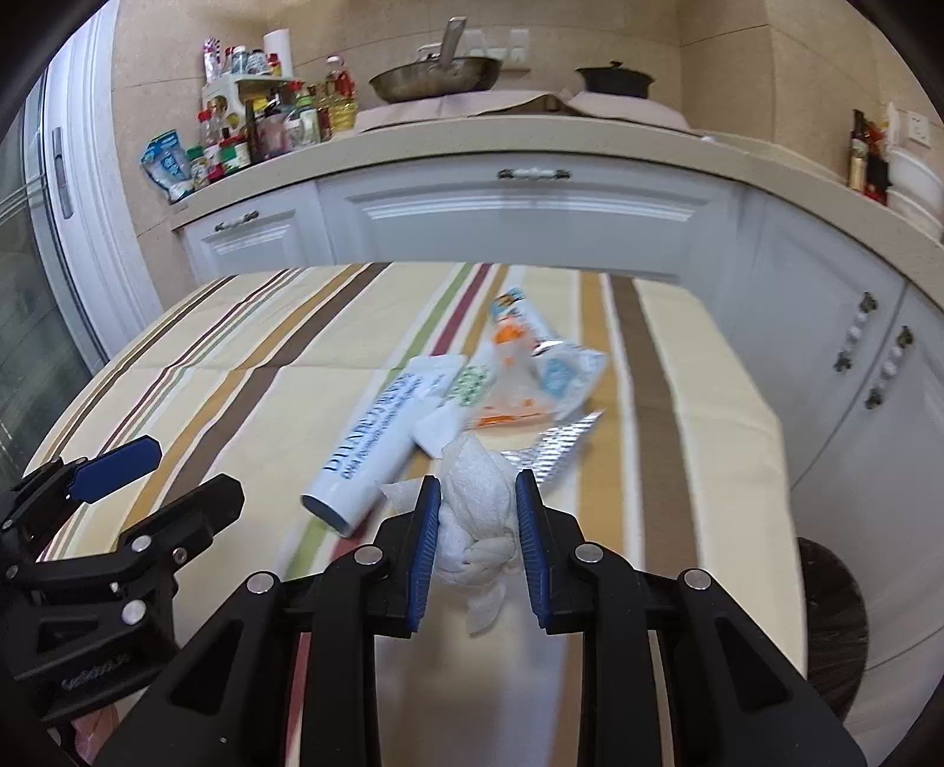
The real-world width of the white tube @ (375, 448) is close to 3.0 cm.
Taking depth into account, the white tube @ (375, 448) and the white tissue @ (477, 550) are 7.8 cm apart.
